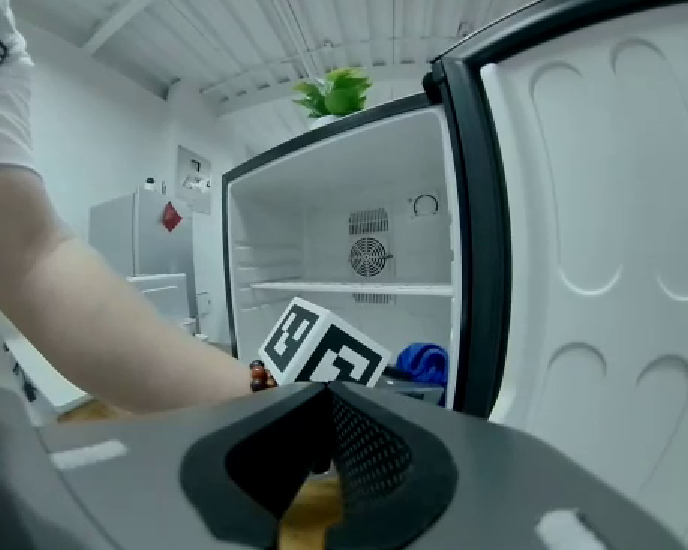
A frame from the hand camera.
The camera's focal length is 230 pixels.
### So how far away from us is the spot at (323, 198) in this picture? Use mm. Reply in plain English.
Measured from the camera, the spot at (323, 198) is 495mm away.

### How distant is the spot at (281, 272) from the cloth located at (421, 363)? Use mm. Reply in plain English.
The spot at (281, 272) lies at a distance from the cloth located at (421, 363) of about 354mm.

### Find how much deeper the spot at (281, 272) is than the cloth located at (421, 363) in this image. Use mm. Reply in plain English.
The extra depth of the spot at (281, 272) over the cloth located at (421, 363) is 245mm.

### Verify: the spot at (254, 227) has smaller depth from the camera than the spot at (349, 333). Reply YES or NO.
NO

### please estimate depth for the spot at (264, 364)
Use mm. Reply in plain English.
Looking through the camera, the spot at (264, 364) is about 183mm away.

